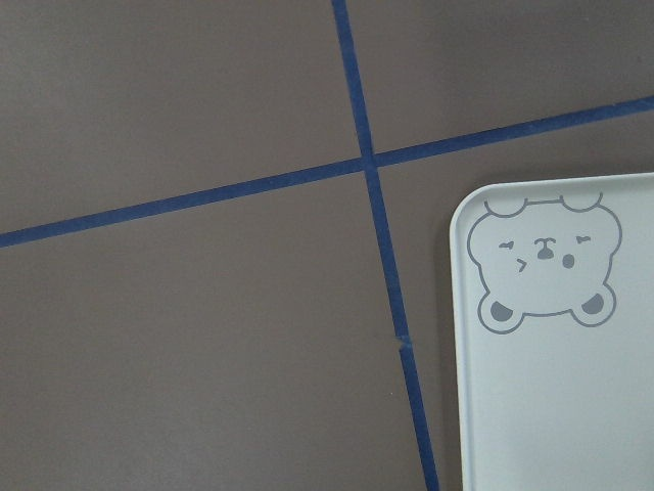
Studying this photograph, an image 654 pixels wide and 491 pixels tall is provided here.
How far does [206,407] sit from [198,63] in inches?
10.08

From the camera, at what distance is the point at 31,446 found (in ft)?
1.198

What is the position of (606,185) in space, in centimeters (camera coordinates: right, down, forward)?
(20.3, -4.6, 34.6)

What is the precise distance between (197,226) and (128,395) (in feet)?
0.459

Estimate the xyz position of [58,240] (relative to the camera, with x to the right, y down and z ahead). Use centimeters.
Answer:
(-20.1, -0.6, 35.5)

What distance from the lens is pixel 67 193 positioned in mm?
353

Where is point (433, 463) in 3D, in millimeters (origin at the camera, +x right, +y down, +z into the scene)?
(81, 165, 364)

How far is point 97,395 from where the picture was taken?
0.362 metres

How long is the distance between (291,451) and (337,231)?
172 mm

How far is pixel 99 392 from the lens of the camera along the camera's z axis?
1.189 ft

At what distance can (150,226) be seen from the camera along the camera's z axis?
13.95 inches

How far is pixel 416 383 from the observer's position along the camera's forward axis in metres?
0.360

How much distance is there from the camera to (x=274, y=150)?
35.0cm

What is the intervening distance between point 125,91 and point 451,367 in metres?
0.317

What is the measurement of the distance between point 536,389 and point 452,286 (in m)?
0.101

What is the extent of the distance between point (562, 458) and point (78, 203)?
1.343ft

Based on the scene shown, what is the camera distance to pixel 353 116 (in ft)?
1.142

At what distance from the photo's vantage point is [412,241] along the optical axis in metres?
0.354
